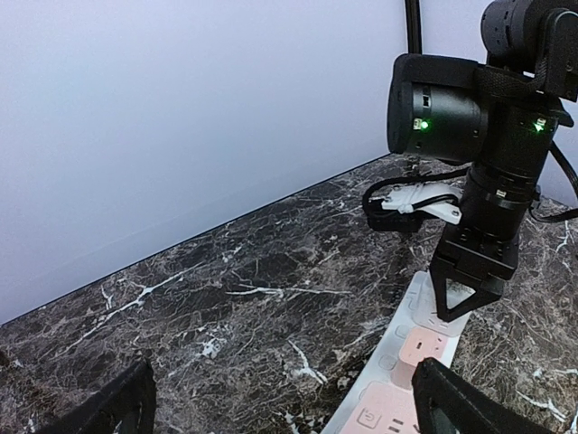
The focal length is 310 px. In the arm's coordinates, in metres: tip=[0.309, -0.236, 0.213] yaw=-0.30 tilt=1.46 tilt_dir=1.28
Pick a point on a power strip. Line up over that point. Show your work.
Power strip: pixel (377, 404)
Going straight down, the gripper lands: below the picture
Error right in the picture ~ 0.066 m
Error up in the picture ~ 0.072 m
Picture right, in the arm's axes = (cos(yaw), sin(yaw)) = (cos(-0.30), sin(-0.30)) = (0.955, -0.296)
Picture up, in the arm's axes = (-sin(yaw), cos(yaw)) = (0.296, 0.955)
Move = error right * picture right + error up * picture up = 0.066 * (0.955, -0.296) + 0.072 * (0.296, 0.955) = (0.084, 0.049) m
Goal = tip + move = (0.309, -0.236) + (0.084, 0.049) = (0.393, -0.187) m
Length of the move = sqrt(0.084**2 + 0.049**2) = 0.097 m
Already lined up (within 0.02 m)? 0.097 >= 0.02, so no
